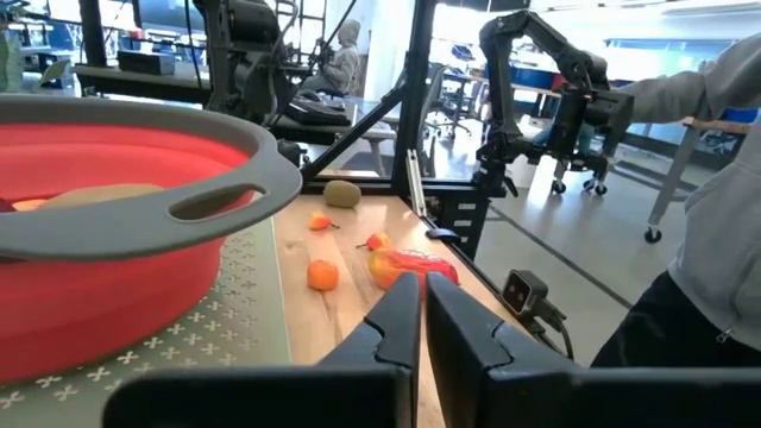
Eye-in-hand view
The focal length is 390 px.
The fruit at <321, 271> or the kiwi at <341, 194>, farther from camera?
The kiwi
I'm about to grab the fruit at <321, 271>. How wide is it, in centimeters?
3.9 centimeters
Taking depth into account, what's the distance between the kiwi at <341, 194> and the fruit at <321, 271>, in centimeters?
27.7 centimeters
